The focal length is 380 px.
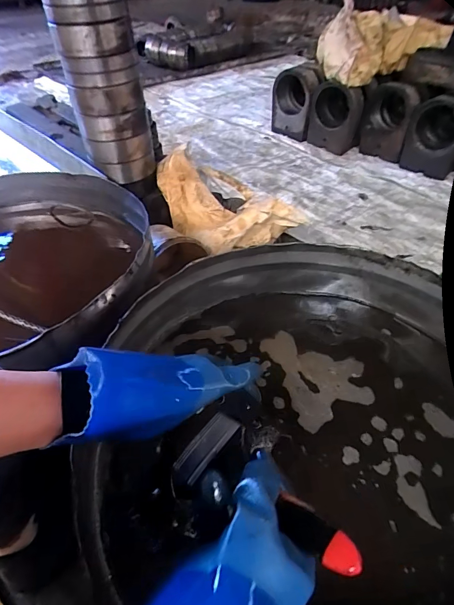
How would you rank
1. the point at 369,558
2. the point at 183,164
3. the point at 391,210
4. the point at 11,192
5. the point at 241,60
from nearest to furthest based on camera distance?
the point at 369,558
the point at 11,192
the point at 183,164
the point at 391,210
the point at 241,60

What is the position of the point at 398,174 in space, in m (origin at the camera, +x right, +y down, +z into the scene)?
(0.601, -0.451, 1.342)

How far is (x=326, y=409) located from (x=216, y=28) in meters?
2.059

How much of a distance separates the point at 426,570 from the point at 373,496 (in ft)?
0.255

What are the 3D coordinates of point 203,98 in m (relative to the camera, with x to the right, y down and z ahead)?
(-0.106, -0.923, 1.734)

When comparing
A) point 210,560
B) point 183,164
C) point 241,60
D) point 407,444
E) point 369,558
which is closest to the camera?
point 210,560

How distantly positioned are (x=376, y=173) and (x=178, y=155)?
2.475ft

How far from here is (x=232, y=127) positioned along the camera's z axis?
1.536 metres

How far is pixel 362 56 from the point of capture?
1207 millimetres

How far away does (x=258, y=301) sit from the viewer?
63.9 centimetres

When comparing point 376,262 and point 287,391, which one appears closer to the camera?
point 287,391

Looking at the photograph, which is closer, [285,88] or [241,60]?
[285,88]

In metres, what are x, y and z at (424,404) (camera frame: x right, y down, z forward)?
(0.267, 0.138, 0.516)

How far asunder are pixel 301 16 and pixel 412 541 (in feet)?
9.226

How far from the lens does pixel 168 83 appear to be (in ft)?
5.945

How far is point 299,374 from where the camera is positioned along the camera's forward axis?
0.545 m

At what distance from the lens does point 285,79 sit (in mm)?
1331

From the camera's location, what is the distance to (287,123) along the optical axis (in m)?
1.445

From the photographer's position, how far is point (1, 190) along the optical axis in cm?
78.2

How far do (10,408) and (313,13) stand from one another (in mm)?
2823

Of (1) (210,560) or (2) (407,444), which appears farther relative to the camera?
(2) (407,444)

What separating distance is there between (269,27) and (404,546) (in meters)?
2.713

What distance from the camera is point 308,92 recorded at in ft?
4.374
